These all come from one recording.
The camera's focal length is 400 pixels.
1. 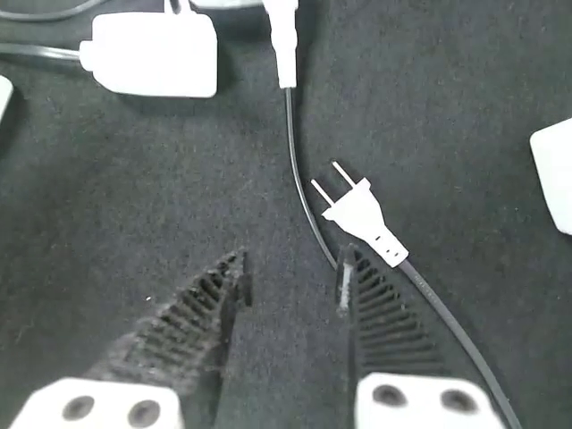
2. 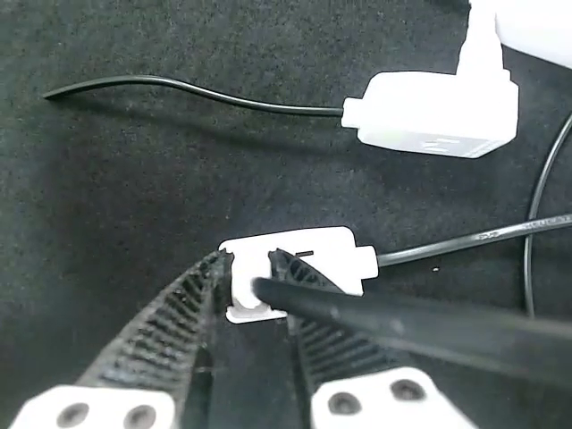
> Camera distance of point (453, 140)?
0.138 metres
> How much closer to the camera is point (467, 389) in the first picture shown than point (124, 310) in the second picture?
0.087 metres
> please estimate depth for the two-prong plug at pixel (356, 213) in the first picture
0.180 metres
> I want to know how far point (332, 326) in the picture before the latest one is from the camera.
0.191 metres
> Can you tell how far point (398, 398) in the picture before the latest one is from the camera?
0.076 metres
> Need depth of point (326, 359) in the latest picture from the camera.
0.087 metres
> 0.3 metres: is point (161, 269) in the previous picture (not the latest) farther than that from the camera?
no
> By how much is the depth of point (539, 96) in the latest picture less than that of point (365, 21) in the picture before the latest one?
0.026 metres
